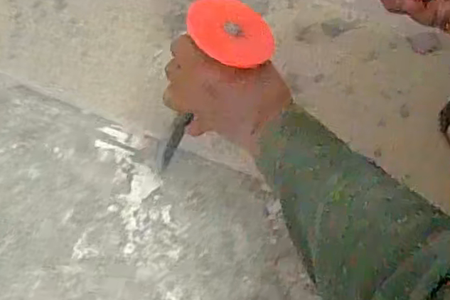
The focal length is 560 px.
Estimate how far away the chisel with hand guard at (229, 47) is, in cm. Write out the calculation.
Edge pixels: (198, 0), (166, 168)
Actual size ≈ 17.4 cm
Apparent size = √((198 − 166)² + (168 − 0)²) = 171 px
Depth = focal length × actual size / apparent size = 560 × 17.4 / 171 = 57.0 cm
